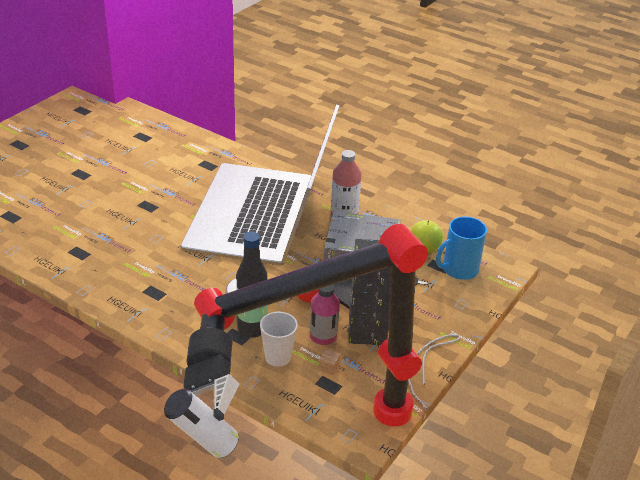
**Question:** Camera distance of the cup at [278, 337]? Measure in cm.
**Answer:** 170 cm.

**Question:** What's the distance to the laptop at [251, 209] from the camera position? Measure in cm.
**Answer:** 213 cm.

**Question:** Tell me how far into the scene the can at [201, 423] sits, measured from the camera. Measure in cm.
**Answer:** 141 cm.

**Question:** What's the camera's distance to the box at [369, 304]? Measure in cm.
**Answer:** 175 cm.

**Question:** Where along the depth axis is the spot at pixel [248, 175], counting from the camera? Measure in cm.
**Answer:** 224 cm.

